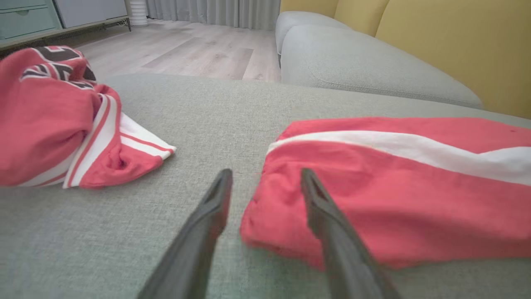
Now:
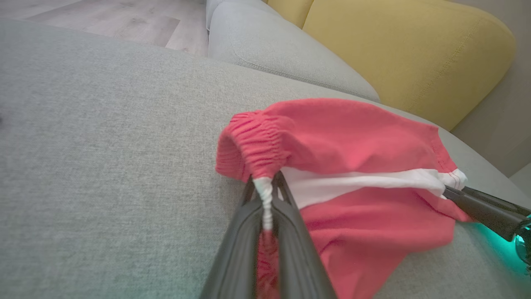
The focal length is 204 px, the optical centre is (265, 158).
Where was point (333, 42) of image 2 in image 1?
[414, 46]
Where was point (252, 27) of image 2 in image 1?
[326, 46]
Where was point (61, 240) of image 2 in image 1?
[233, 243]
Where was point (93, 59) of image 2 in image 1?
[217, 101]
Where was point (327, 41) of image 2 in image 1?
[407, 45]
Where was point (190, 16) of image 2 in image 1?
[261, 44]
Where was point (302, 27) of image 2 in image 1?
[374, 35]
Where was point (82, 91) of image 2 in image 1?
[219, 128]
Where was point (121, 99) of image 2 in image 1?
[246, 132]
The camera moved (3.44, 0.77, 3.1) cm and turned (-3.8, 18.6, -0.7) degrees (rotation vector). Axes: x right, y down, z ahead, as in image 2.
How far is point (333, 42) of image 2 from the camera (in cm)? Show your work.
Match in image 1: (414, 46)
Lens distortion: small
With the camera's turn undone = (414, 46) rotated by (3.8, -18.6, 0.7) degrees = (334, 49)
Parallax in y = 49 − 42 = 7 px, too small to triangulate
Depth ≈ 107.1 cm
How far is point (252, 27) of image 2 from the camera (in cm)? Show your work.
Match in image 1: (326, 46)
Lens distortion: small
With the camera's turn undone = (326, 46) rotated by (3.8, -18.6, 0.7) degrees = (260, 33)
Parallax in x = 260 − 252 = 8 px, too small to triangulate
Depth ≈ 71.9 cm
